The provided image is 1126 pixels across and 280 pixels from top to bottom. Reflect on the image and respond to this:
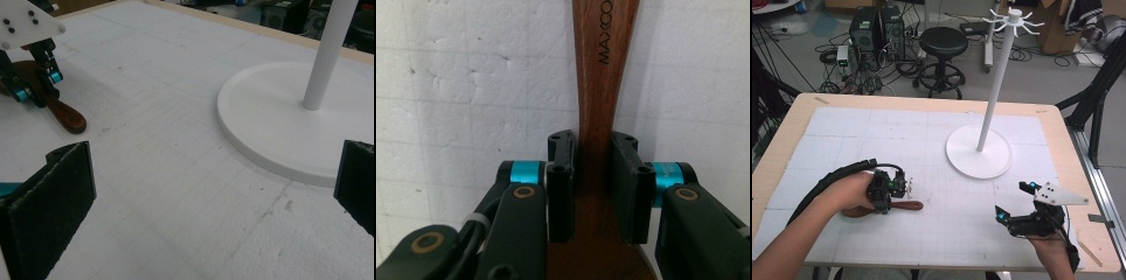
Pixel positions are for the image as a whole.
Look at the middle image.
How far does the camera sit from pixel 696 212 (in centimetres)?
6.0

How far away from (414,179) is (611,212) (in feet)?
0.299

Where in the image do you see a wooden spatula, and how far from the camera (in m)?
(602, 87), 0.083 m

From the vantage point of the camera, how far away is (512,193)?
67 mm

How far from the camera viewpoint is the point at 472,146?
4.36 inches

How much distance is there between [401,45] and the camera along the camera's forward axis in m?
0.100

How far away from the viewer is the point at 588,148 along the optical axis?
0.088m

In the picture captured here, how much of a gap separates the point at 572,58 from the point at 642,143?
0.145ft

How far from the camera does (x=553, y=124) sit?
105mm

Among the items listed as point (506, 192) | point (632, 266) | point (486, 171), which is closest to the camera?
point (506, 192)

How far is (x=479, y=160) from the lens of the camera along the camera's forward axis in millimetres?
113

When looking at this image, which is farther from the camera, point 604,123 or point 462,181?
point 462,181

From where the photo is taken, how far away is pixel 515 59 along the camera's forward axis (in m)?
0.098

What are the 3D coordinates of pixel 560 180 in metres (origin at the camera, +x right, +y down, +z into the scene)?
(-0.001, 0.011, 0.067)

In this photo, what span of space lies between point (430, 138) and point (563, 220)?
7.5 cm

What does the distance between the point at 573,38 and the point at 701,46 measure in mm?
47

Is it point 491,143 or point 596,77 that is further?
point 491,143

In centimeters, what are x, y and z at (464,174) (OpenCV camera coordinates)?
(-4.5, 1.6, 11.5)
